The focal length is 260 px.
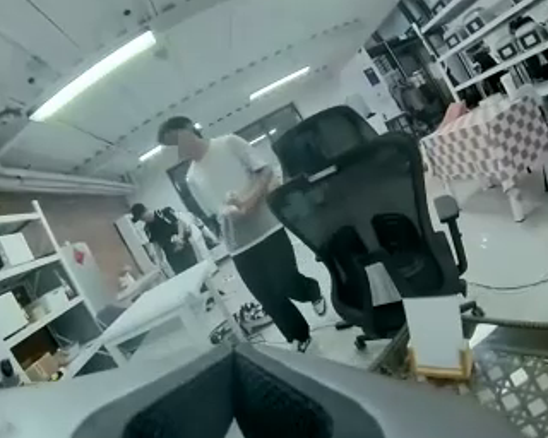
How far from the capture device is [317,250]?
3.243 ft

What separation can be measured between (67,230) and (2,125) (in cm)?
176.3

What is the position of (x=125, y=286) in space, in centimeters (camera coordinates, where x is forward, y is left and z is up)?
(353.8, 227.6, -107.1)

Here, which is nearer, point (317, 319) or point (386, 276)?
point (386, 276)

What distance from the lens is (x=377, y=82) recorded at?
4.884 meters

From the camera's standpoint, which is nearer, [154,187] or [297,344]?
[297,344]

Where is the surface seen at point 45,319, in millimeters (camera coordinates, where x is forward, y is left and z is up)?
(1376, 1636, -749)

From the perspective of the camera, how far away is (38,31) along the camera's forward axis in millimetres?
1144

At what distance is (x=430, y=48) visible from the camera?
2720 mm

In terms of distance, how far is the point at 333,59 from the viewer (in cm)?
472.6

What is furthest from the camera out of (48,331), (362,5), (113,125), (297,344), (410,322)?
(362,5)

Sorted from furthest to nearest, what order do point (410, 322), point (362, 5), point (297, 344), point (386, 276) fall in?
point (362, 5), point (297, 344), point (386, 276), point (410, 322)

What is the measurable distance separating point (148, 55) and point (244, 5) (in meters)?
1.166

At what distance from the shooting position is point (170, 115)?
12.387ft

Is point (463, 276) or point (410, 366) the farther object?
point (463, 276)

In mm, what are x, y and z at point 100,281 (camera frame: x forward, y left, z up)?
(2275, 1784, -663)

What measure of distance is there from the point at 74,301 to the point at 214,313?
5.255ft

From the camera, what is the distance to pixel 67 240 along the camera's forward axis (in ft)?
9.448

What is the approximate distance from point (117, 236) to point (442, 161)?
497.9 cm

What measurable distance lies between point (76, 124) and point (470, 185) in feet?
15.114

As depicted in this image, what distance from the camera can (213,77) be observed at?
354.4 centimetres

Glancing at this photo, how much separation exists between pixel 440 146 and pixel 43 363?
343.6 centimetres

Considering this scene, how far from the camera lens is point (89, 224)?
3.584 meters
